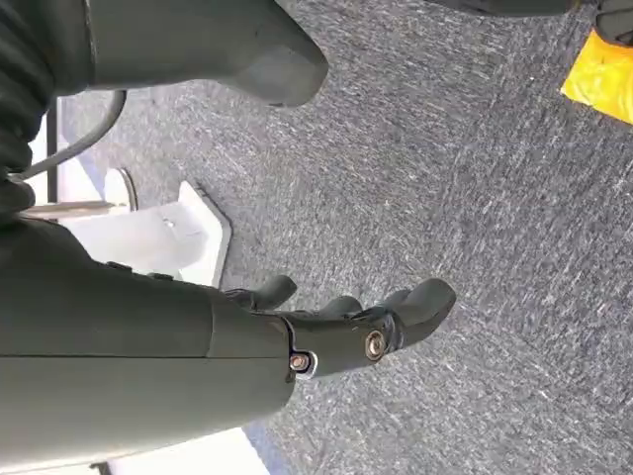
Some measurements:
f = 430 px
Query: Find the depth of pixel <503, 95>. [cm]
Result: It's about 59.2 cm away.
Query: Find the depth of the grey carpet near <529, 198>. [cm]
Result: It's about 58.4 cm away.
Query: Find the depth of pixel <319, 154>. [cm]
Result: It's about 90.0 cm away.
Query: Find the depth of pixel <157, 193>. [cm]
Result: It's about 158.2 cm away.
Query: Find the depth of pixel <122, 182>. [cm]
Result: It's about 187.1 cm away.
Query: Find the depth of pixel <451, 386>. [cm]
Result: It's about 73.0 cm away.
